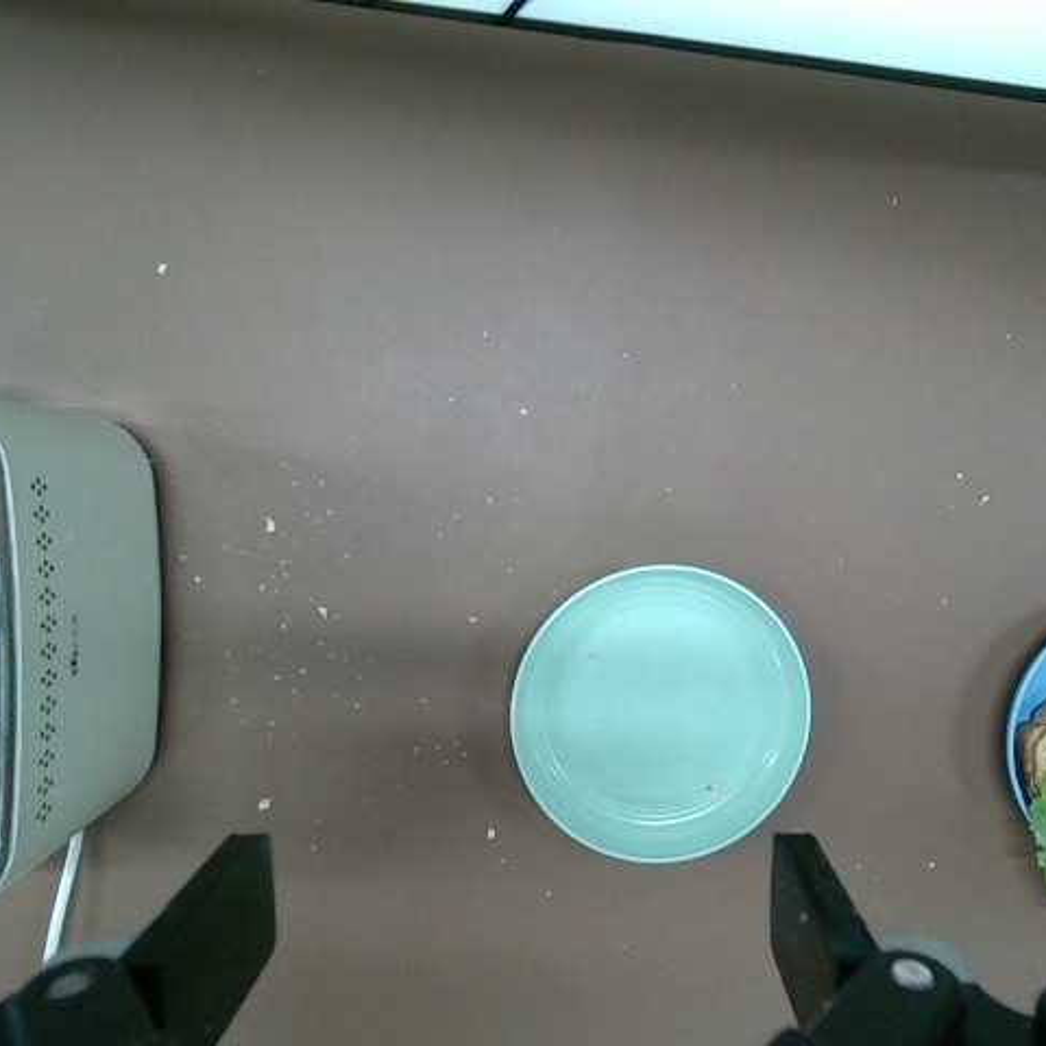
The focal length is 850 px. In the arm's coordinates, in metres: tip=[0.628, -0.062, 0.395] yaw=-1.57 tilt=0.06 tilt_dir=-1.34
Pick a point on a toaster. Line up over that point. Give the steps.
Toaster: at (5, 654)
Going straight down, the gripper lands at: (527, 582)
Gap right in the picture ≈ -0.232 m
Gap up in the picture ≈ -0.003 m
Picture right, in the arm's axes = (cos(yaw), sin(yaw)) = (cos(-1.57), sin(-1.57)) = (0.001, -1.000)
Picture up, in the arm's axes = (-sin(yaw), cos(yaw)) = (1.000, 0.001)
Move = gap right × picture right + gap up × picture up = -0.232 × (0.001, -1.000) + (-0.003) × (1.000, 0.001) = (-0.003, 0.232) m
Goal = tip + move = (0.628, -0.062) + (-0.003, 0.232) = (0.625, 0.170) m
Length of the move = √((-0.003)² + 0.232²) = 0.232 m
Lined up before moving (within 0.02 m)? 0.232 ≥ 0.02, so no
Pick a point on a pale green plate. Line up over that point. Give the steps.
Pale green plate: at (663, 713)
Going straight down, the gripper lands at: (527, 582)
Gap right in the picture ≈ 0.089 m
Gap up in the picture ≈ -0.091 m
Picture right, in the arm's axes = (cos(yaw), sin(yaw)) = (cos(-1.57), sin(-1.57)) = (0.001, -1.000)
Picture up, in the arm's axes = (-sin(yaw), cos(yaw)) = (1.000, 0.001)
Move = gap right × picture right + gap up × picture up = 0.089 × (0.001, -1.000) + (-0.091) × (1.000, 0.001) = (-0.091, -0.089) m
Goal = tip + move = (0.628, -0.062) + (-0.091, -0.089) = (0.537, -0.151) m
Length of the move = √((-0.091)² + (-0.089)²) = 0.127 m
Lined up before moving (within 0.02 m)? 0.127 ≥ 0.02, so no
